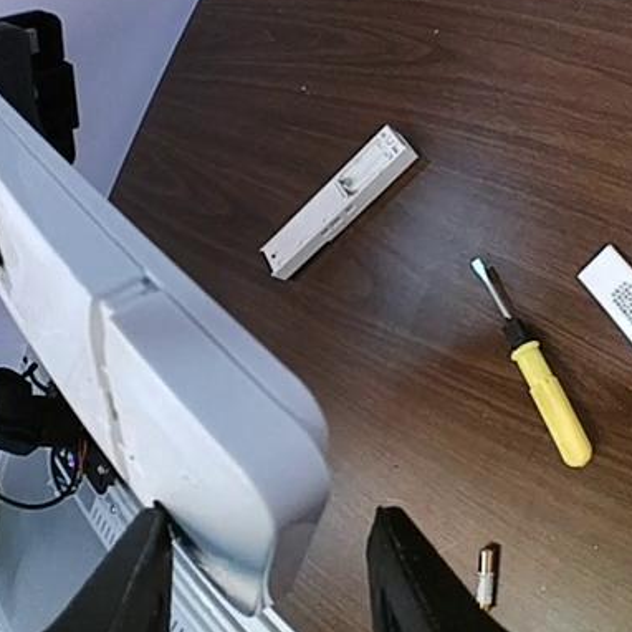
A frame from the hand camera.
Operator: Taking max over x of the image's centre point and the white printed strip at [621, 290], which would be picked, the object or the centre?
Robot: the object
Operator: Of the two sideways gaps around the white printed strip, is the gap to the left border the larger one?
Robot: yes
